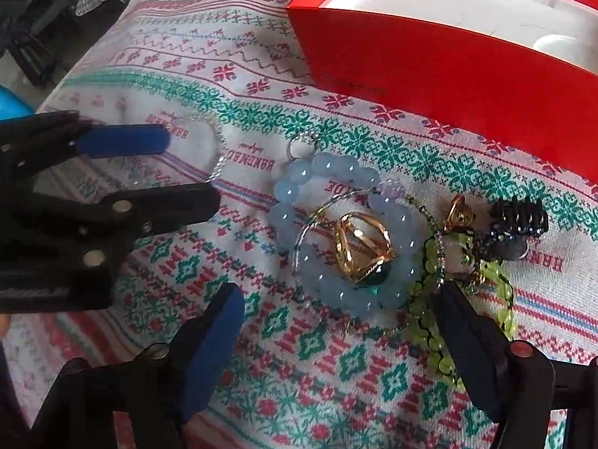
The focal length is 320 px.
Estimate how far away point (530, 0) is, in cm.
12.2
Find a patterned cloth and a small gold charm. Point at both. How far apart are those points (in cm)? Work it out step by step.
Patterned cloth: at (317, 419), depth ≈ 9.8 cm
Small gold charm: at (371, 272), depth ≈ 11.5 cm
Gap in the image plane ≈ 5.8 cm
Depth gap = 11.5 - 9.8 = 1.7 cm
Straight-line distance = sqrt(gap in the image plane^2 + depth gap^2) = sqrt(5.8^2 + 1.7^2) = 6.0 cm
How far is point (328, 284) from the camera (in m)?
0.12
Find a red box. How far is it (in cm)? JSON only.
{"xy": [511, 93], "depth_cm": 10.5}
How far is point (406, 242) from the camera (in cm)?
12.5
